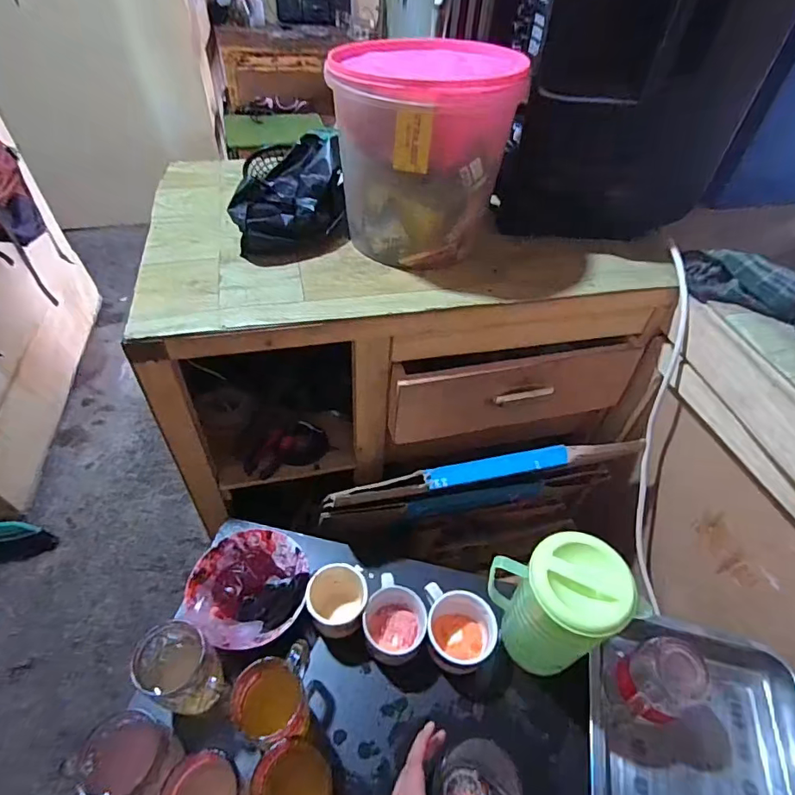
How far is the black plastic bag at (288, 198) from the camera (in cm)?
74.8
